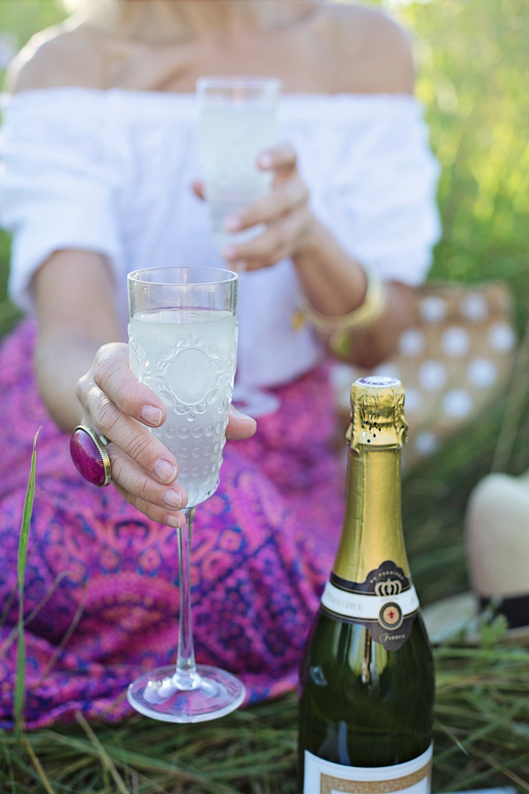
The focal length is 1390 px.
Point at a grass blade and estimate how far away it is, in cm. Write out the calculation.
Position in the image: (20, 594)
Edge pixels: (16, 737), (40, 430)
Apparent span = √((40 - 16)² + (737 - 430)²) = 308 px
Physical span ≈ 17.7 cm
Depth = focal length · physical span / apparent span = 1390 · 17.7 / 308 = 79.9 cm
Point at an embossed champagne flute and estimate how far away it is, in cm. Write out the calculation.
Position in the image: (194, 439)
Edge pixels: (184, 268), (187, 722)
Apparent span = √((187 - 184)² + (722 - 268)²) = 454 px
Physical span ≈ 22.9 cm
Depth = focal length · physical span / apparent span = 1390 · 22.9 / 454 = 70.1 cm
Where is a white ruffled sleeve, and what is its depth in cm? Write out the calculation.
Position in the image: (382, 187)
Edge pixels: (375, 97), (392, 278)
Apparent span = √((392 - 375)² + (278 - 97)²) = 182 px
Physical span ≈ 15.9 cm
Depth = focal length · physical span / apparent span = 1390 · 15.9 / 182 = 121.4 cm
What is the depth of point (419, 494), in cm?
140.4
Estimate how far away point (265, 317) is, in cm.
117.2
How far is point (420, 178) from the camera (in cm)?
122.7
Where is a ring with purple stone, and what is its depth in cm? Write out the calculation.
Position in the image: (90, 456)
Edge pixels: (78, 425), (103, 486)
Apparent span = √((103 - 78)² + (486 - 425)²) = 66 px
Physical span ≈ 3.4 cm
Depth = focal length · physical span / apparent span = 1390 · 3.4 / 66 = 71.6 cm
